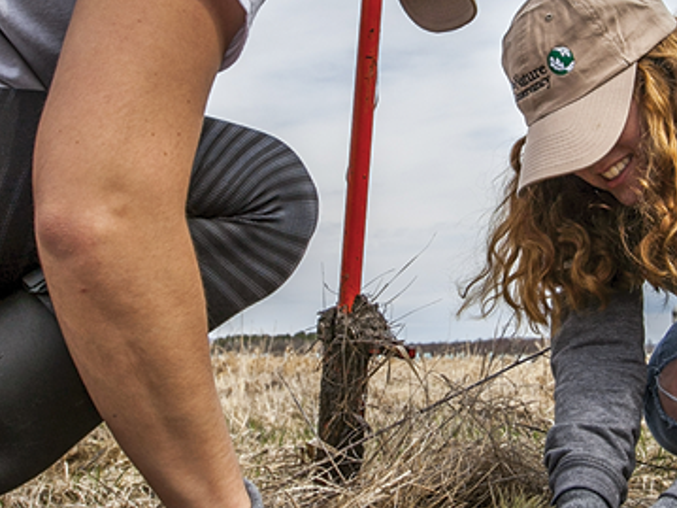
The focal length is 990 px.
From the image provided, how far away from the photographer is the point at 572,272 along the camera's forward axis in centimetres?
198

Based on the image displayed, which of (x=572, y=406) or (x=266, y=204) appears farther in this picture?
(x=572, y=406)

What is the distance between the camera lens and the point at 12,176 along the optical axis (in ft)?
4.21

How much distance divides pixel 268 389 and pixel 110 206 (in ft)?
10.3

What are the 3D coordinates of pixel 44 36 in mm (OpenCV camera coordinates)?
(-367, -277, 1310)

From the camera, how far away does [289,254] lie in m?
1.54

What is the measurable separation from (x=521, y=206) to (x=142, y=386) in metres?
1.14

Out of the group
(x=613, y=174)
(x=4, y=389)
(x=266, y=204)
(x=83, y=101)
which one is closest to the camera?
(x=83, y=101)

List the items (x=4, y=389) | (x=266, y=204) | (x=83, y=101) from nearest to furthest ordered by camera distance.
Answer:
1. (x=83, y=101)
2. (x=4, y=389)
3. (x=266, y=204)

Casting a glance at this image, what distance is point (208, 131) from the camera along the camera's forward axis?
4.90 feet

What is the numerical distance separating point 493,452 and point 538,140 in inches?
27.0

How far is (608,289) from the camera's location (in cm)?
200

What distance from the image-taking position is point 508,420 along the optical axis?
7.44ft

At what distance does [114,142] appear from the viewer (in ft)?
3.29

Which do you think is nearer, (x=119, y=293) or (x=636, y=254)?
(x=119, y=293)

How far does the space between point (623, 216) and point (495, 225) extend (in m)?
0.39

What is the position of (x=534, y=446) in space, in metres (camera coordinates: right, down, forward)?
(0.44, 0.43, 2.24)

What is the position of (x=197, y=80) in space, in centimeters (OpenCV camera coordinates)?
(-14, -18, 105)

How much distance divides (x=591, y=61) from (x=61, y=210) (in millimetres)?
1035

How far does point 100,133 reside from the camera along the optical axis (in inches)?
39.3

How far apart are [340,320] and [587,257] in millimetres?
645

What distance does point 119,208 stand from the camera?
40.4 inches

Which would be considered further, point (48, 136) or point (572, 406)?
point (572, 406)
